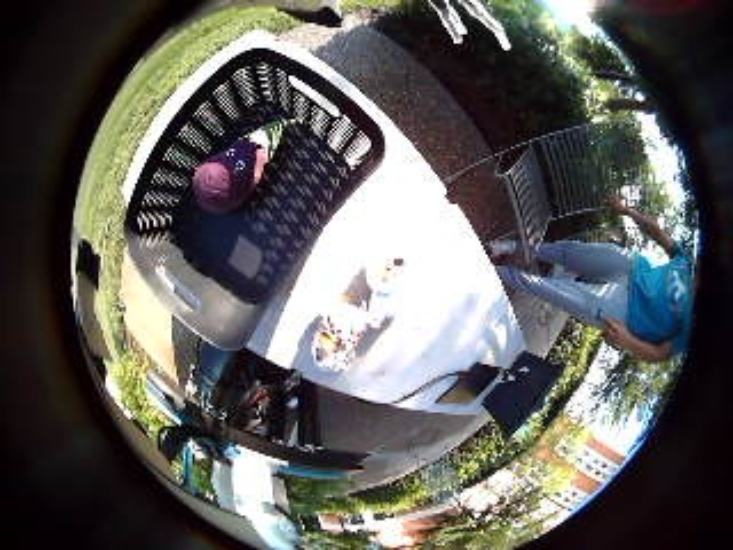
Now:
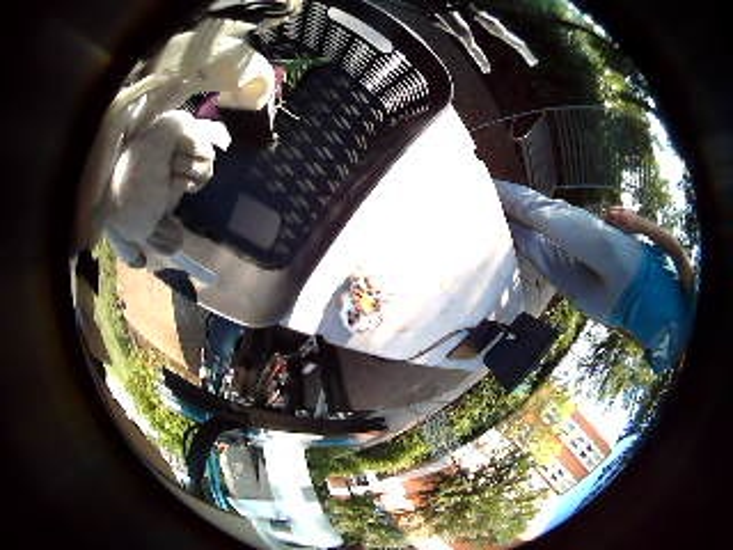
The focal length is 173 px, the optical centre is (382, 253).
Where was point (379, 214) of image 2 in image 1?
[347, 258]
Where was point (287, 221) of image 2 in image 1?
[267, 257]
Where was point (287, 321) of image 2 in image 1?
[265, 352]
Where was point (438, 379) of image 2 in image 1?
[439, 424]
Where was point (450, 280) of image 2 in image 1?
[429, 323]
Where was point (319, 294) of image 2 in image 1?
[291, 329]
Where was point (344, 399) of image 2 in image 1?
[316, 433]
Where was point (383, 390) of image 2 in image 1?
[379, 434]
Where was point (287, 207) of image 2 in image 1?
[267, 246]
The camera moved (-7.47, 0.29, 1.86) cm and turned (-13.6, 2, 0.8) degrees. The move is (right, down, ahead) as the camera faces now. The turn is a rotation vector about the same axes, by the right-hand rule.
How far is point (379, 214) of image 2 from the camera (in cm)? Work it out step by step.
In image 1: (347, 258)
Lens distortion: small
With the camera's turn undone = (347, 258) rotated by (13.6, -2, -0.8) degrees = (340, 217)
Parallax in x = 340 - 379 = -39 px
Pixels from centre = 340 - 382 = -42 px
Depth = (focal length * move right - pixels from centre * move ahead) / parallax = (173 * (-7.47) - (-42) * 1.86) / (-39) = (-1292.31 - (-78.12)) / (-39) = -1214.19 / (-39) = 31.1 cm
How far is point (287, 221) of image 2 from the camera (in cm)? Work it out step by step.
In image 1: (267, 257)
Lens distortion: too large to triangulate
Estimated depth ~ 24.9 cm
